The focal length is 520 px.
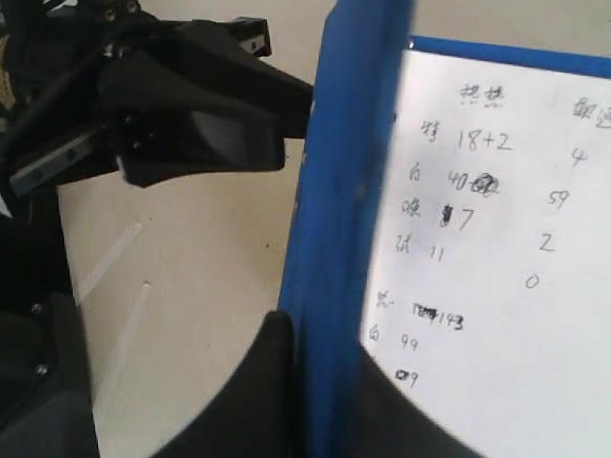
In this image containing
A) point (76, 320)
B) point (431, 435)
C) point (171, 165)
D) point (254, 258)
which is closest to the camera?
point (431, 435)

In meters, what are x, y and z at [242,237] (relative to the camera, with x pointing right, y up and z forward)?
(-0.048, -0.007, 0.397)

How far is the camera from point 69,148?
194 mm

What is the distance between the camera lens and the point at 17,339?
0.438 metres

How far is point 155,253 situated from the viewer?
461mm

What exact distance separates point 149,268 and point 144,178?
0.268 meters

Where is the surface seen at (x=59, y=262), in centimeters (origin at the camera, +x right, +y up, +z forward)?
(-26.1, -3.5, 55.5)

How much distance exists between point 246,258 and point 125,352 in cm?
14.1

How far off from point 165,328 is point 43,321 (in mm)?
136

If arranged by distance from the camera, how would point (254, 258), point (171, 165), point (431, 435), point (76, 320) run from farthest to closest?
1. point (76, 320)
2. point (254, 258)
3. point (171, 165)
4. point (431, 435)

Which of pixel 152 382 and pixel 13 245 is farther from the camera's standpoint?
pixel 13 245

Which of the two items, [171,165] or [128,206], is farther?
[128,206]

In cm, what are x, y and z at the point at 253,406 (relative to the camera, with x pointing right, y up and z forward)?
(-0.8, -2.6, 7.9)

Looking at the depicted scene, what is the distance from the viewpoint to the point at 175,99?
18.2 centimetres

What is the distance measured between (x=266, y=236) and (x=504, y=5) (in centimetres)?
21.8

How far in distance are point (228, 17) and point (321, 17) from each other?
0.491 ft

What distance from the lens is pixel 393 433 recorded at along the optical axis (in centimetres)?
7.1

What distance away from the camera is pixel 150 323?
42.8 centimetres

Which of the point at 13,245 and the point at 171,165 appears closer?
the point at 171,165

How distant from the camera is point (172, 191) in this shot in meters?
0.482

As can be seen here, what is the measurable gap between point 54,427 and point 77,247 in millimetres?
198

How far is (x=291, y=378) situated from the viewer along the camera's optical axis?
0.095 metres

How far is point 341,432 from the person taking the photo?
0.236 feet
